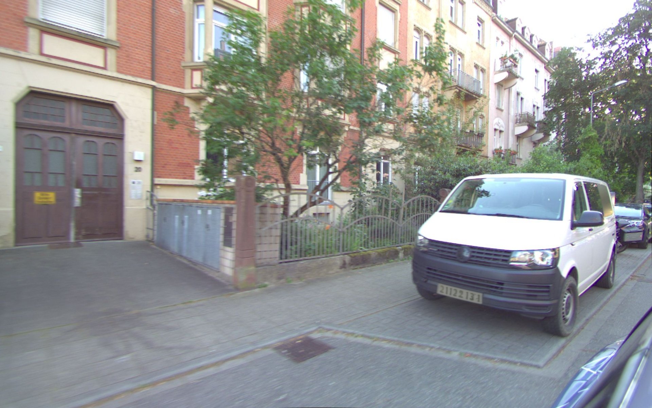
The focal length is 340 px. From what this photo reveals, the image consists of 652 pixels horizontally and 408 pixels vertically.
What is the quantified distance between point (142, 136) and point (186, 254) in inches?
177

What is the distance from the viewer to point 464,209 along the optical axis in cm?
484

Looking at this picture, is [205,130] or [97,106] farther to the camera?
[97,106]

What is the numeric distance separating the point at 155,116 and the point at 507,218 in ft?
32.0

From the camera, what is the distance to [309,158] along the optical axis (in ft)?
24.7

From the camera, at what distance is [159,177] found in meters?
10.2

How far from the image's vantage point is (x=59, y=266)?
20.3ft

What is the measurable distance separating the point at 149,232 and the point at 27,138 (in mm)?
3583

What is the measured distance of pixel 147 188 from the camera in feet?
32.4

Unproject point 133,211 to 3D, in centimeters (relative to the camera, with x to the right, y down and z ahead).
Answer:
(-534, 33, 960)

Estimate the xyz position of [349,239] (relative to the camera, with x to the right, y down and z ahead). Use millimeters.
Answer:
(597, 796, 7139)

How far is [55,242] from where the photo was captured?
8.61 m

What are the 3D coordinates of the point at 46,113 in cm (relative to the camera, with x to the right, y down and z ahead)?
(-692, -209, 847)

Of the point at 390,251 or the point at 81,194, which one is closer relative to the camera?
the point at 390,251

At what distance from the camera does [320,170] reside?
50.2ft

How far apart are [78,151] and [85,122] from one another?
77 centimetres

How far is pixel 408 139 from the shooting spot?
6.63m

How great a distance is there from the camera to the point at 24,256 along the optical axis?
6907mm

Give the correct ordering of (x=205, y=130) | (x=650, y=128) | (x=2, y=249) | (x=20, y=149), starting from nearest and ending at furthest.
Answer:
(x=205, y=130), (x=2, y=249), (x=20, y=149), (x=650, y=128)

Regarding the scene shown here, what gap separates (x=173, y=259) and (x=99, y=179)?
12.9 ft

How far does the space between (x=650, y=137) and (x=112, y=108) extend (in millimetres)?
29576

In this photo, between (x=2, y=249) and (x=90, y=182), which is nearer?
(x=2, y=249)

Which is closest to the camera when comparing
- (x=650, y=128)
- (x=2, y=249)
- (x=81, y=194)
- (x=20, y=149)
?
(x=2, y=249)
